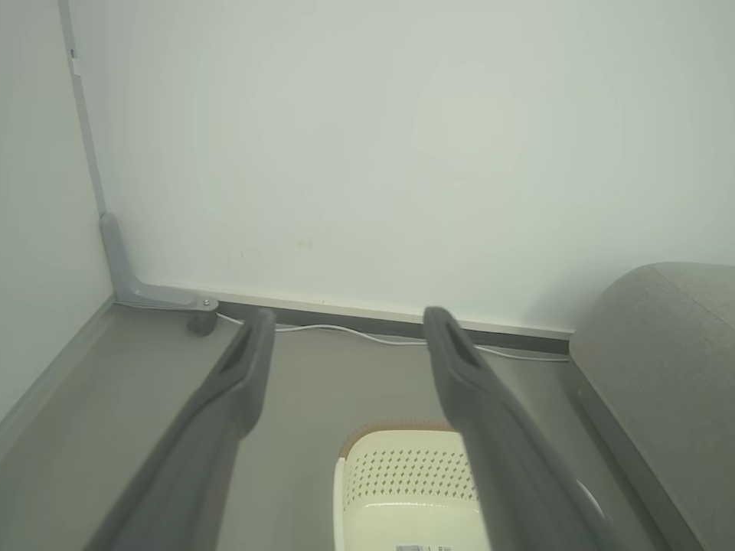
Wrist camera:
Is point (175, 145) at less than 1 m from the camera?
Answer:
yes
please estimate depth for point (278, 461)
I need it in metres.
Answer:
0.58 m
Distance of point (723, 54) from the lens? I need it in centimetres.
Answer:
61 cm
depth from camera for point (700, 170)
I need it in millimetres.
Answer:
716 mm
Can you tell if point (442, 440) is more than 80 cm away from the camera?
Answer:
no
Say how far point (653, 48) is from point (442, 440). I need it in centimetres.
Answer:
71 cm
